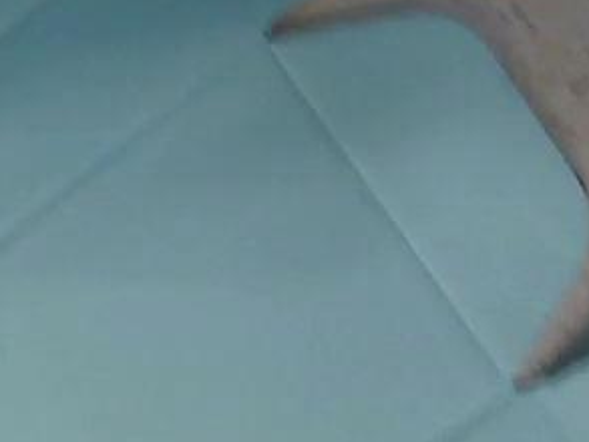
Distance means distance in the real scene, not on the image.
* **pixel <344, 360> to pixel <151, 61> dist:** 8.5 centimetres.
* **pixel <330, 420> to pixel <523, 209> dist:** 6.7 centimetres.
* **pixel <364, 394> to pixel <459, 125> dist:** 6.7 centimetres.
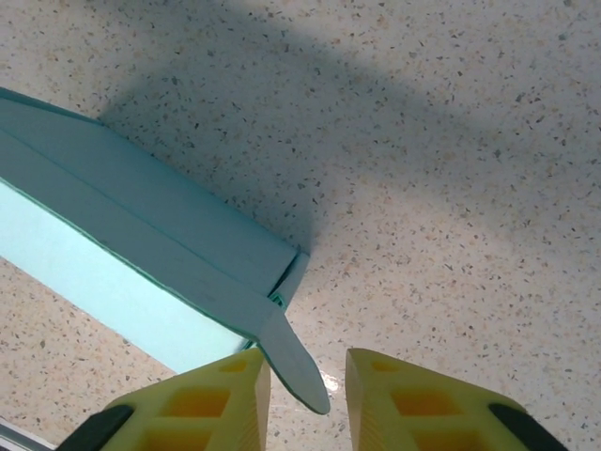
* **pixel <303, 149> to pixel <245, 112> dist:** 4.1 centimetres.
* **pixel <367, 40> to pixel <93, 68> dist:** 16.4 centimetres.
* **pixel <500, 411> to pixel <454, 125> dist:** 17.5 centimetres.
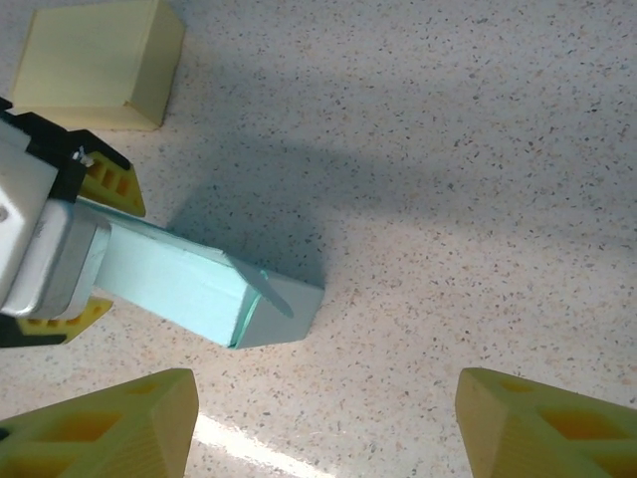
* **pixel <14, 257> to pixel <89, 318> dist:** 11.4 centimetres.
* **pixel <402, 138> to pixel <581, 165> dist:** 11.8 centimetres.
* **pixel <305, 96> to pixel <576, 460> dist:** 30.9 centimetres.
